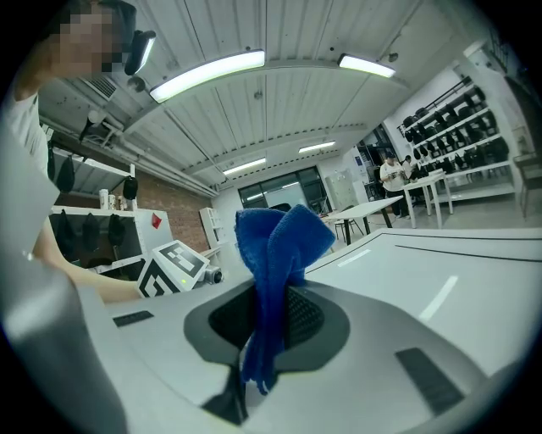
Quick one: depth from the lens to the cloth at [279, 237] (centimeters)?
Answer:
About 9.4 cm from the camera.
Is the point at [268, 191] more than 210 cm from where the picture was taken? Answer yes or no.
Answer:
Yes
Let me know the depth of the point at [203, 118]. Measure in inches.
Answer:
The camera is 64.8 in from the point at [203, 118].
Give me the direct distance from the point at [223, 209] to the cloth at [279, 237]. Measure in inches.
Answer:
approx 185.6 in
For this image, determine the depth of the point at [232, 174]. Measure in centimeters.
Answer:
The point at [232, 174] sits about 407.1 cm away.
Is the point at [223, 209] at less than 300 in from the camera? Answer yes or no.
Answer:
Yes
